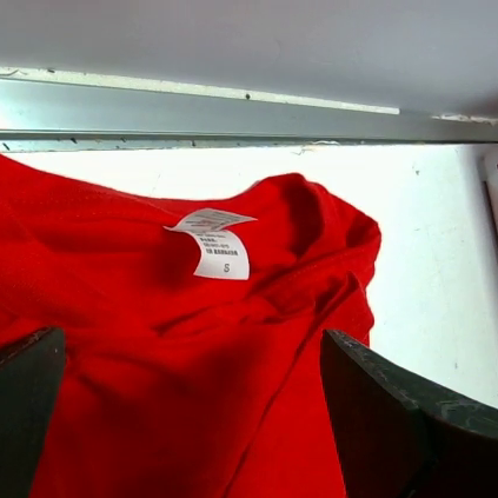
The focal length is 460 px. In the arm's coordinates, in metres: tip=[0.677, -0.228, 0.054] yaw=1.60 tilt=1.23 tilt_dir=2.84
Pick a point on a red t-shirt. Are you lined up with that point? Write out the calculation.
Red t-shirt: at (188, 453)
Going straight down, the gripper lands at: (142, 344)
Offset right in the picture: about 0.020 m
Offset up in the picture: about -0.040 m
Picture right, in the arm's axes = (cos(yaw), sin(yaw)) = (cos(1.60), sin(1.60)) = (-0.029, 1.000)
Picture up, in the arm's axes = (-sin(yaw), cos(yaw)) = (-1.000, -0.029)
Move = offset right * picture right + offset up * picture up = 0.020 * (-0.029, 1.000) + (-0.040) * (-1.000, -0.029) = (0.039, 0.021) m
Target = tip + move = (0.677, -0.228) + (0.039, 0.021) = (0.716, -0.207) m
Distance to move = sqrt(0.039^2 + 0.021^2) = 0.044 m
Lined up (within 0.02 m)? 0.044 >= 0.02, so no
